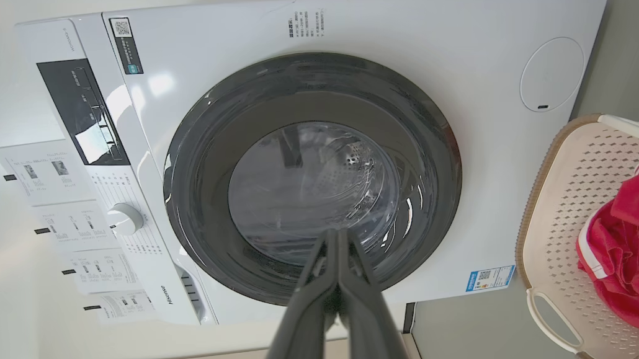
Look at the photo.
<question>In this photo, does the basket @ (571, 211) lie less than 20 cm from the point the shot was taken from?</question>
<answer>no</answer>
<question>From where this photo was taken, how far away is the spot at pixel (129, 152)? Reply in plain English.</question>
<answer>The spot at pixel (129, 152) lies at roughly 55.6 cm from the camera.</answer>
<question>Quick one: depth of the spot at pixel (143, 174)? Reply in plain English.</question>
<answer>By my estimate, the spot at pixel (143, 174) is 57.0 cm from the camera.</answer>
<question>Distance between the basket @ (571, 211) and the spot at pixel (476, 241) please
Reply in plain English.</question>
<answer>Straight-line distance, the basket @ (571, 211) to the spot at pixel (476, 241): 21.0 cm.</answer>
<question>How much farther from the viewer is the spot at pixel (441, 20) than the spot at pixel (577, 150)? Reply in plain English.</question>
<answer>The spot at pixel (441, 20) is farther from the camera than the spot at pixel (577, 150) by 8.0 cm.</answer>
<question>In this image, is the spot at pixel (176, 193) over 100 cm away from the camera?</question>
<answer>no</answer>
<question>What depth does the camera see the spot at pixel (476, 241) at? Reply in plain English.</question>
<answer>The spot at pixel (476, 241) lies at roughly 63.4 cm from the camera.</answer>
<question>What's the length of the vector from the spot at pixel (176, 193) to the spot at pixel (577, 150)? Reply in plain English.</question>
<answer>The vector from the spot at pixel (176, 193) to the spot at pixel (577, 150) has a length of 61.2 cm.</answer>
